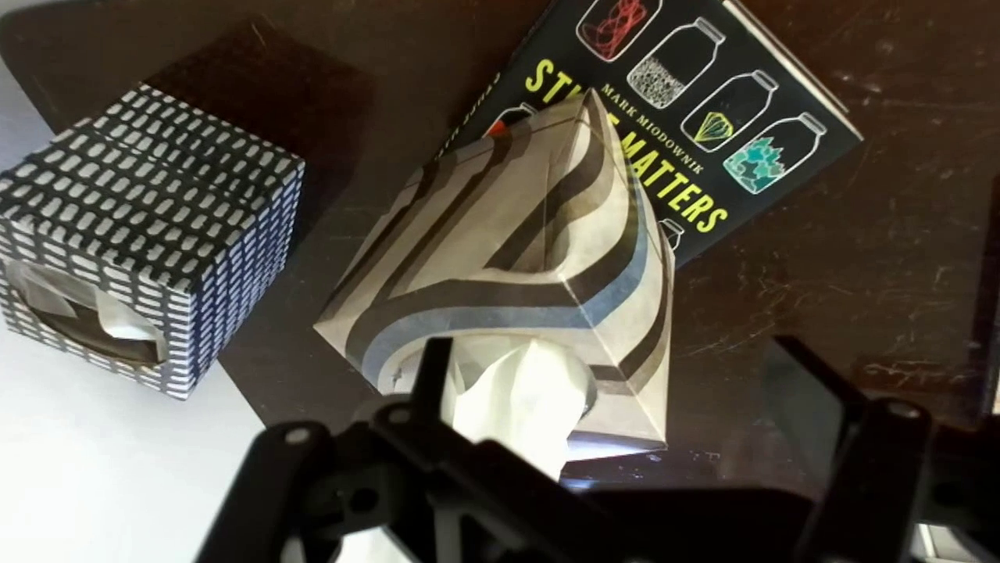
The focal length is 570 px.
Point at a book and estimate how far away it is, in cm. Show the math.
Position in the image: (730, 122)
Edge pixels: (521, 44), (805, 181)
Apparent size = sqrt((805 - 521)**2 + (181 - 44)**2) = 315 px
Real size ~ 15.3 cm
Depth = focal length * real size / apparent size = 570 * 15.3 / 315 = 27.7 cm
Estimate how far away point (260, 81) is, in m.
0.349
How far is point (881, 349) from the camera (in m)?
0.377
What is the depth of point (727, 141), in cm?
27.4
